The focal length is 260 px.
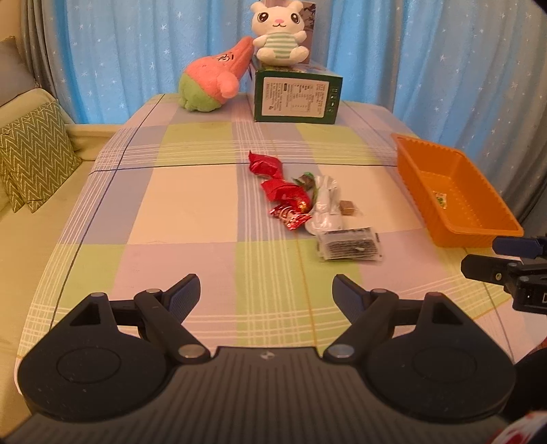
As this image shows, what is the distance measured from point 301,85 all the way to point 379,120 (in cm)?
29.7

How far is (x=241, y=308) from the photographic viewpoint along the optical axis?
9.92 inches

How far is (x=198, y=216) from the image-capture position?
1.122ft

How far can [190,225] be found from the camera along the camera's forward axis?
32.8 cm

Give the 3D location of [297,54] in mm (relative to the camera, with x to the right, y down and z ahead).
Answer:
(69, -355, 478)

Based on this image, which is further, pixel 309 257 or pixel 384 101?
pixel 384 101

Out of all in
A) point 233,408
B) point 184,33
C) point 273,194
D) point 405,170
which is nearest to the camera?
point 233,408

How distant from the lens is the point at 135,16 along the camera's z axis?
0.680 m

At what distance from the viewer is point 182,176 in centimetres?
40.1

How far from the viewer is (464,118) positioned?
0.766m

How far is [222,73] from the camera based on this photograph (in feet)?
1.757

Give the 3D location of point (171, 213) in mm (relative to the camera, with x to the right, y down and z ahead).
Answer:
(-133, -4, 342)

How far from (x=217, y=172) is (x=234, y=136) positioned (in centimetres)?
12.7

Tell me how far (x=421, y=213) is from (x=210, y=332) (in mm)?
370

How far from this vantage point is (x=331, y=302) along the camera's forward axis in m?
0.264

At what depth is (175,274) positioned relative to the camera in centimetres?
27.4

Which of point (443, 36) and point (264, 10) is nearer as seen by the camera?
point (264, 10)

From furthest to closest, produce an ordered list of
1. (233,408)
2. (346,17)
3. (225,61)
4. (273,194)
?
(346,17)
(225,61)
(273,194)
(233,408)

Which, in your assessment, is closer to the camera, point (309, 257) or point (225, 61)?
point (309, 257)

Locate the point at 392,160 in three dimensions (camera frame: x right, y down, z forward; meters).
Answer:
(0.276, -0.122, 0.501)

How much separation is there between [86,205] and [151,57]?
80.5 centimetres

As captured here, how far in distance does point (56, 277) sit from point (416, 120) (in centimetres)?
115.9

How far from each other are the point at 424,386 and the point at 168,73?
3.579 feet
